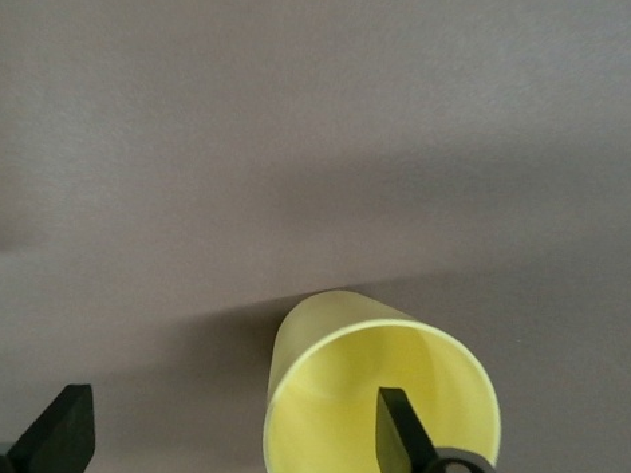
[INFO] the yellow cup forward distance from tips along the tool axis (cm): 7.5
[INFO] the yellow cup lateral side vs the fingertips: right
